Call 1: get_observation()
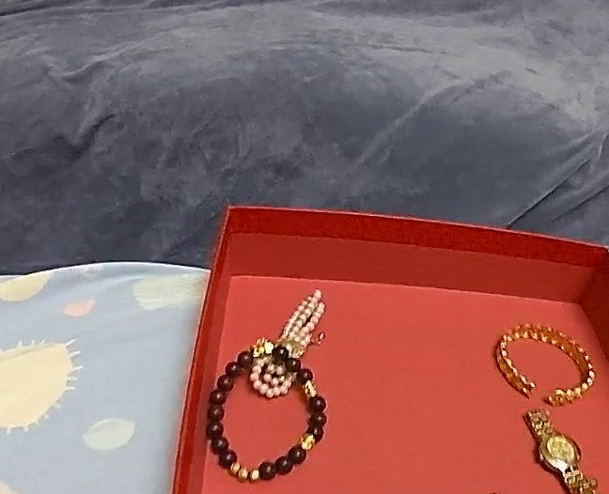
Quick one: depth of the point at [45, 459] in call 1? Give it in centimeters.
23.7
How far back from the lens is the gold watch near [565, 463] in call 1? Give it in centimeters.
25.1
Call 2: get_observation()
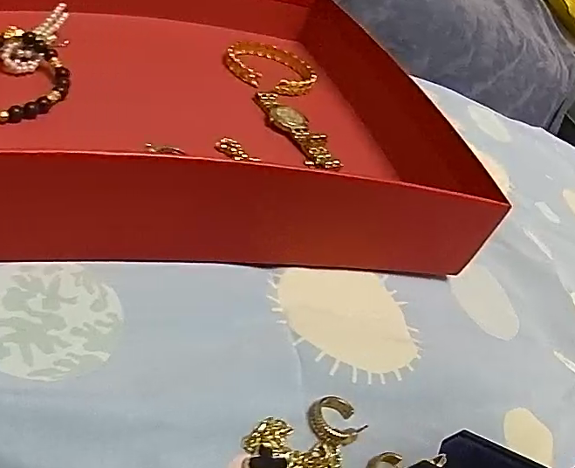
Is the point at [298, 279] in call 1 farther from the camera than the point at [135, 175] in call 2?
Yes.
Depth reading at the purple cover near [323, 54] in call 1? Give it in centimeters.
76.6
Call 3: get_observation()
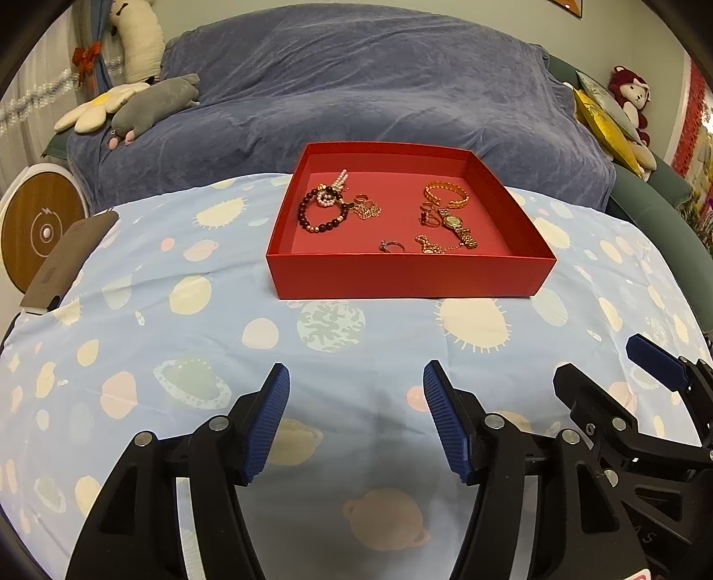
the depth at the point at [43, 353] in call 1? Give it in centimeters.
29.1
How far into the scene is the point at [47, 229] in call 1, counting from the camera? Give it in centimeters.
77.6
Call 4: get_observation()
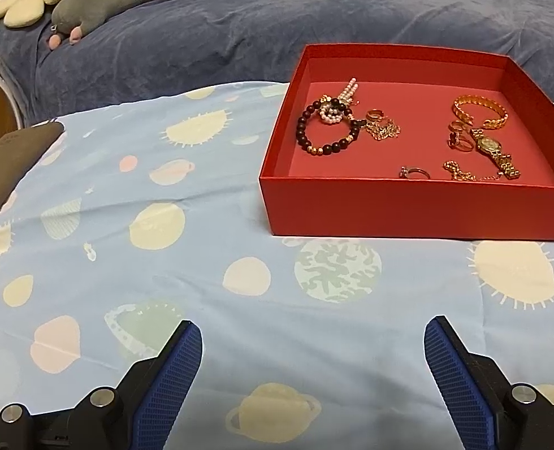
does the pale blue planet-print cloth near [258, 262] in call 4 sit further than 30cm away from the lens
No.
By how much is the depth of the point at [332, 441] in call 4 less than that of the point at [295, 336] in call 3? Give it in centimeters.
6.3
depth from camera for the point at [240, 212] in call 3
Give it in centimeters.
30.4
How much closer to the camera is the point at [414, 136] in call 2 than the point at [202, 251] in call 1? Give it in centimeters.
48.8
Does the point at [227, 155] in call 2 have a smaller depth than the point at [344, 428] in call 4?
No.
